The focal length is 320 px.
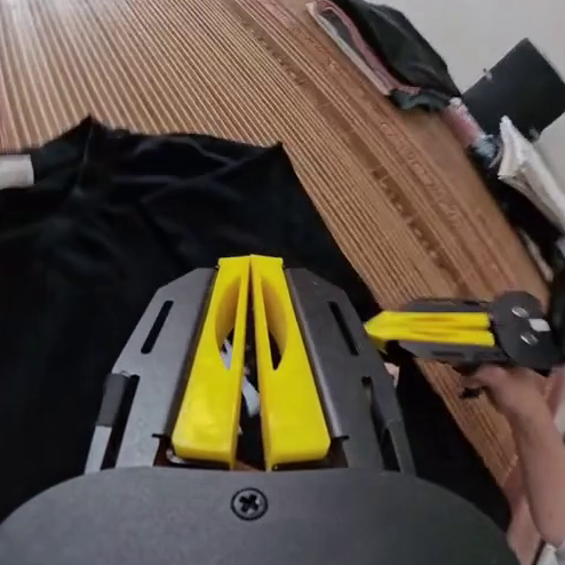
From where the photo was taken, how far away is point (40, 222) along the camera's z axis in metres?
0.243

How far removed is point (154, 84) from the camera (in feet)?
1.274

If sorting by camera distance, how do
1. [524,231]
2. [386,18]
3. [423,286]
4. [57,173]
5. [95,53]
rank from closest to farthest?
[57,173]
[95,53]
[423,286]
[386,18]
[524,231]

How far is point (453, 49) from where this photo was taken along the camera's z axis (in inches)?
86.21

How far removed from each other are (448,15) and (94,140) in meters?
3.283

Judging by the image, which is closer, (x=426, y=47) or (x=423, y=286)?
(x=423, y=286)

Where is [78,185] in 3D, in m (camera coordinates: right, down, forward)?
(-0.205, -0.096, 0.273)

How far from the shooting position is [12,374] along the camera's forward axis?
0.197m

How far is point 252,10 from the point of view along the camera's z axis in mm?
596

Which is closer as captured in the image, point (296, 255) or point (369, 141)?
point (296, 255)

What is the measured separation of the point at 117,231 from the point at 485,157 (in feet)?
3.469

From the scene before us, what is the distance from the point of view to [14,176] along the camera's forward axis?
232mm

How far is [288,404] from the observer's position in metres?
0.073

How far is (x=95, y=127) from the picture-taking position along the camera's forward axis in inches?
11.32

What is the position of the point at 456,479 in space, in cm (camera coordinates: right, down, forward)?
(26.3, 29.3, 39.3)

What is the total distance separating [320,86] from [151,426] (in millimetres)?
683

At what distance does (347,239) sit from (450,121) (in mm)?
847

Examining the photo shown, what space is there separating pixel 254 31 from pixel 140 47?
0.313 m

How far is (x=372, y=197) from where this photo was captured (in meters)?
0.547

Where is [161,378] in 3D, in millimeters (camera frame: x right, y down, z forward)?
(-29, 24, 74)

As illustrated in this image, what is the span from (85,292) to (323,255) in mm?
285

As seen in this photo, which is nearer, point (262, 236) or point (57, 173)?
point (57, 173)

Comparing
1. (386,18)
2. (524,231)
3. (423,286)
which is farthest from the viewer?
(524,231)
